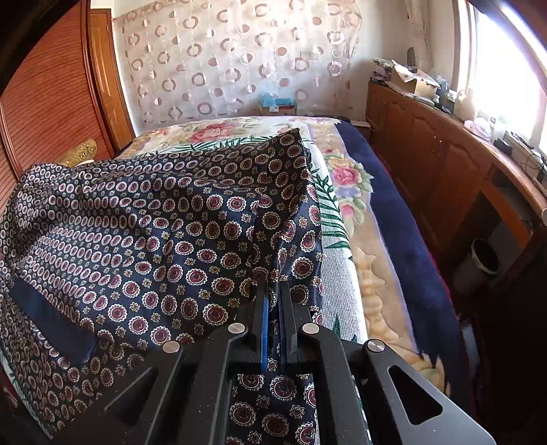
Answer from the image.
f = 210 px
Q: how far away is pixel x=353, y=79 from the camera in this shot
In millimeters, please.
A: 1415 millimeters.
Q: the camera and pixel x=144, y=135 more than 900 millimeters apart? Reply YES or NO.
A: YES.
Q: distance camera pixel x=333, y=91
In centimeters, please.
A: 152.1 centimeters.
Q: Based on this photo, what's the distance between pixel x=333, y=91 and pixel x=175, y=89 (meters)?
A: 1.429 meters.
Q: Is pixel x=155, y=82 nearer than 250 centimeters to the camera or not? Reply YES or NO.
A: YES.
